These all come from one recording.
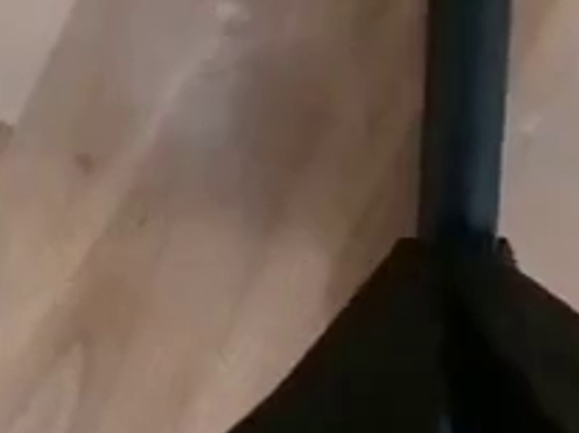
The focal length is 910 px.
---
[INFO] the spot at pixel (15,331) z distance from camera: 12 cm.
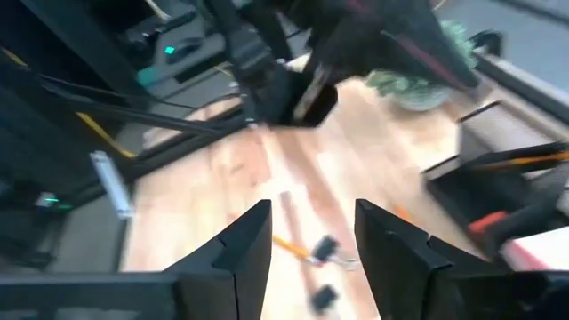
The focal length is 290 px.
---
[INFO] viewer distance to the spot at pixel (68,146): 60 cm.
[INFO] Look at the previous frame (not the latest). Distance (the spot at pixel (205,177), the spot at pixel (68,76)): 2 cm.
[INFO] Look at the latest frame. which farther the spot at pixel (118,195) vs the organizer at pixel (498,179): The spot at pixel (118,195).
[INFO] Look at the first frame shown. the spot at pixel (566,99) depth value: 11 cm.
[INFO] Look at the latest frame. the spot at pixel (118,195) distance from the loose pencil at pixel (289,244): 41 cm.
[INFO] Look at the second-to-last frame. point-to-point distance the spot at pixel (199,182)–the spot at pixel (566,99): 5 cm.
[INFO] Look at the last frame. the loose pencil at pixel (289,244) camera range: 42 cm.
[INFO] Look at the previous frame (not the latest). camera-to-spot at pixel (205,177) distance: 11 cm.
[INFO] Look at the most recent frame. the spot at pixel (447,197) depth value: 37 cm.
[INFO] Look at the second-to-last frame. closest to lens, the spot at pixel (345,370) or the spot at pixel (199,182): The spot at pixel (345,370).
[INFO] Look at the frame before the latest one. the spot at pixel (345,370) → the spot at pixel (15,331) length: 6 cm.
